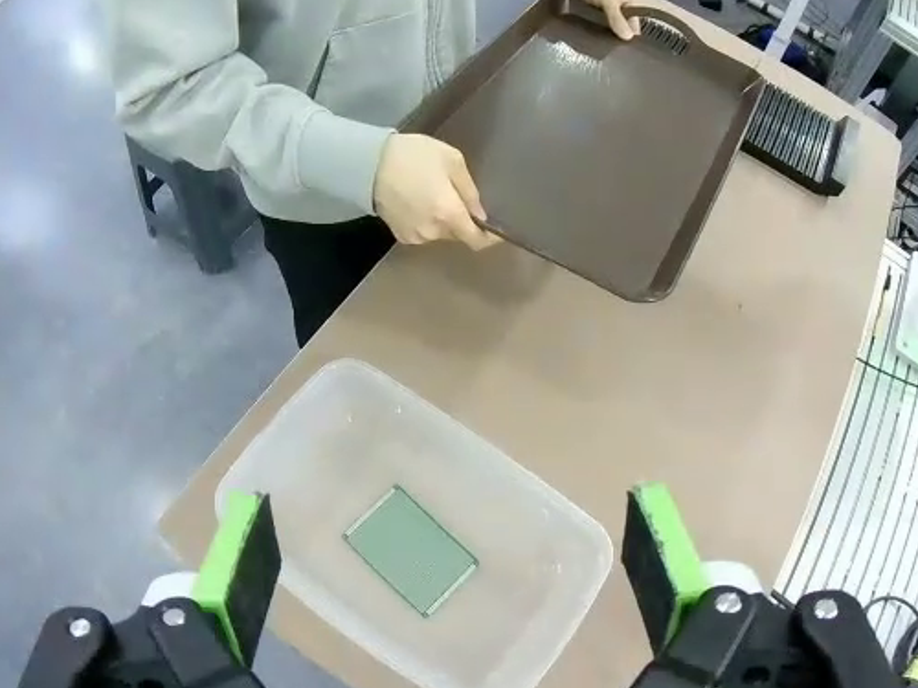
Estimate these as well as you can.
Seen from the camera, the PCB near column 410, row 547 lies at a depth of 64.2 cm.
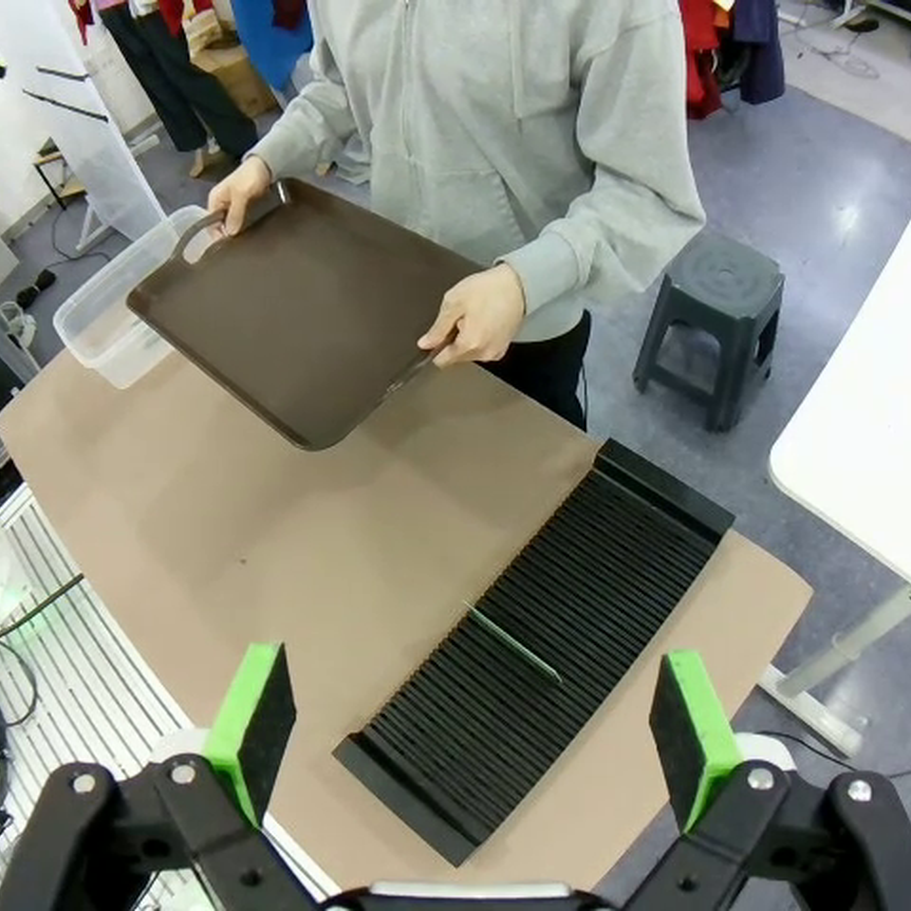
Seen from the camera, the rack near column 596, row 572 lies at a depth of 73.9 cm.
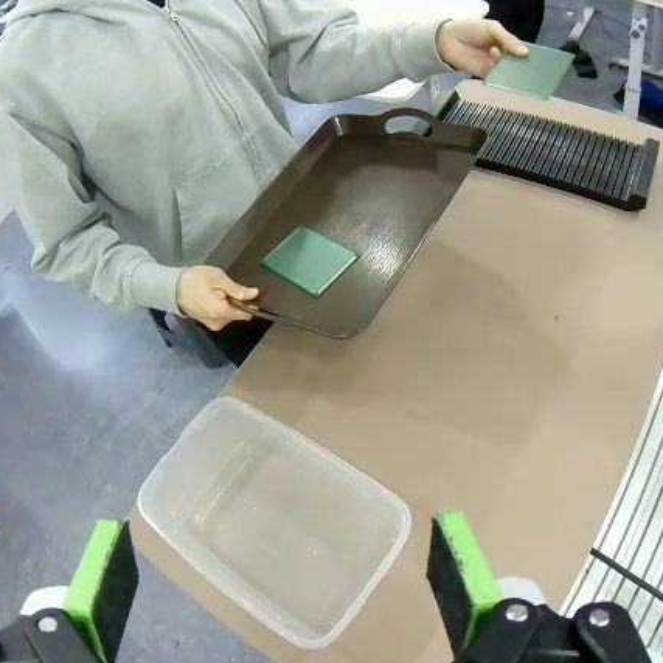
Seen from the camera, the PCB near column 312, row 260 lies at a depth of 75.9 cm.
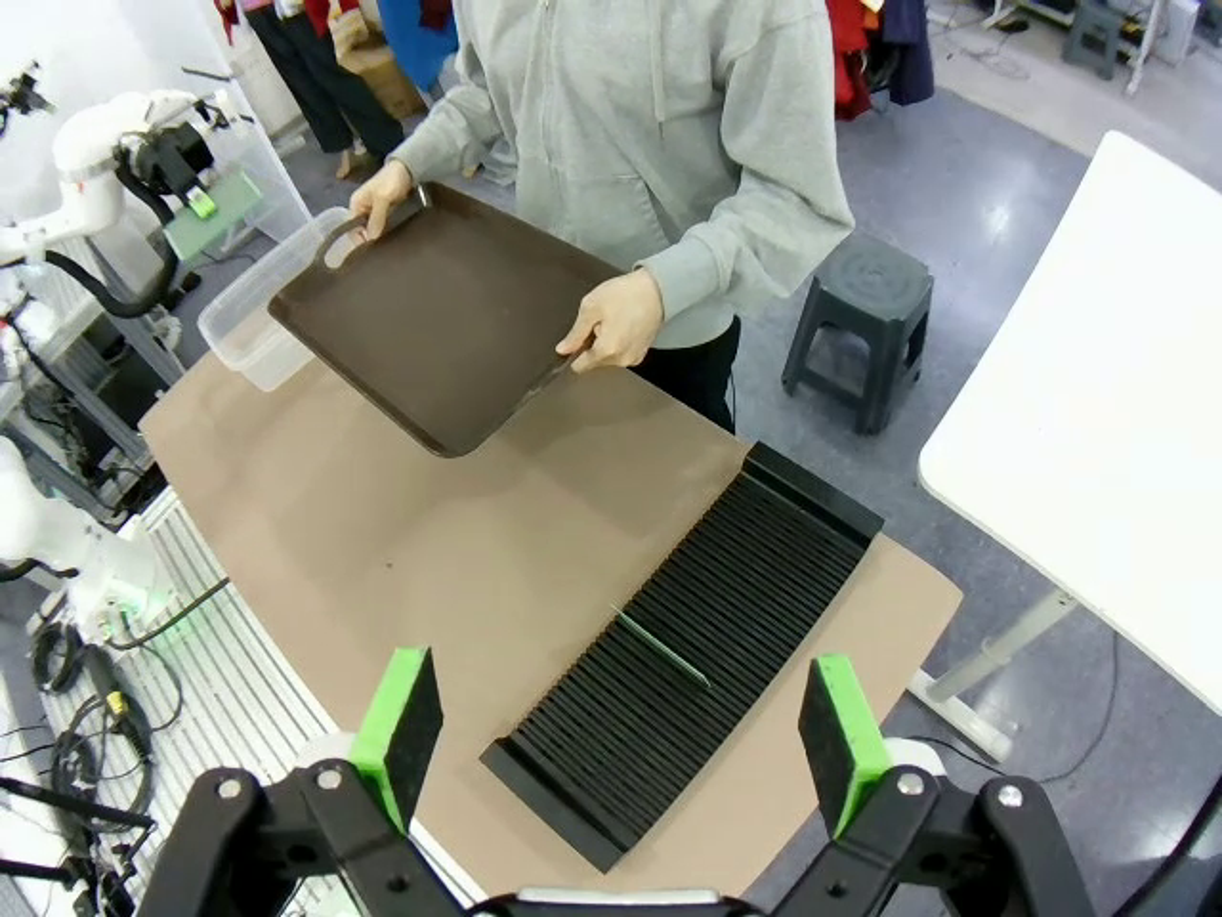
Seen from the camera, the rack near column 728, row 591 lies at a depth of 73.5 cm.
